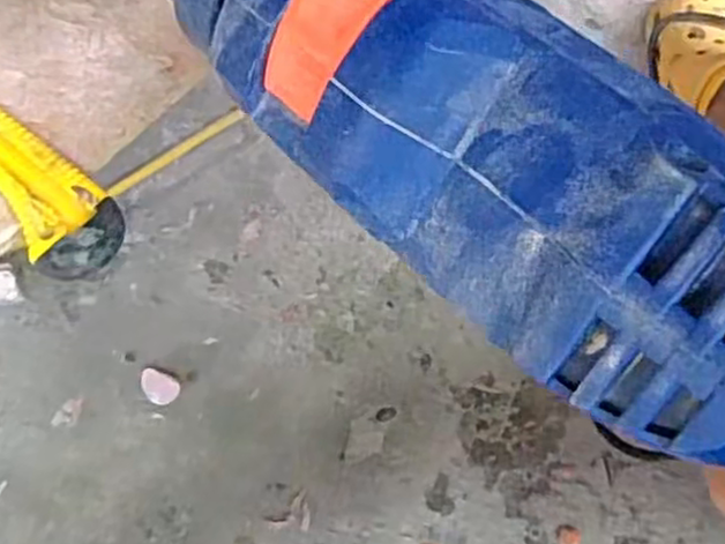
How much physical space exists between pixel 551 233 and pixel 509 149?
0.019 metres

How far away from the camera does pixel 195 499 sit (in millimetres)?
582

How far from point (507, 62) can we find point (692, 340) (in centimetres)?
6.3

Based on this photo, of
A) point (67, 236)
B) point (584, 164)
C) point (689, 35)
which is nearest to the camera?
point (584, 164)

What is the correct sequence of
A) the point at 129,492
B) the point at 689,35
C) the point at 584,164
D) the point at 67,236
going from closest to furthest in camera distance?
the point at 584,164, the point at 67,236, the point at 129,492, the point at 689,35

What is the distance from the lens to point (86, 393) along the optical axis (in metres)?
0.598

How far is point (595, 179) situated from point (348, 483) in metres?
0.471

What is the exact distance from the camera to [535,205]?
0.509ft

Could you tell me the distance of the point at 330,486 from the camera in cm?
58.7

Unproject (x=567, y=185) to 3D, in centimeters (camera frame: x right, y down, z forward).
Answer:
(3.9, -1.7, 15.2)

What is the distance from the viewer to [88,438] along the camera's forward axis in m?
0.589

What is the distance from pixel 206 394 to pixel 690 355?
19.57 inches

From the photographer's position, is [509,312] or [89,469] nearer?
[509,312]

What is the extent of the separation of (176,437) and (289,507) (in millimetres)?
94

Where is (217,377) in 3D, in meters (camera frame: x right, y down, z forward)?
(-0.106, 0.075, 0.604)

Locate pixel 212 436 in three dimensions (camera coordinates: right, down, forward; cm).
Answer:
(-10.7, 11.5, 59.4)

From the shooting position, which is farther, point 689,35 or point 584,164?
point 689,35

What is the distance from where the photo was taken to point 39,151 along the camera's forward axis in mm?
342

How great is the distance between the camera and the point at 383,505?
0.585 meters

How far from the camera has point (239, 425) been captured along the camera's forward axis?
0.597 m

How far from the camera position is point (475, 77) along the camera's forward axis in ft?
0.522

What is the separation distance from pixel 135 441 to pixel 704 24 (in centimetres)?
56.8
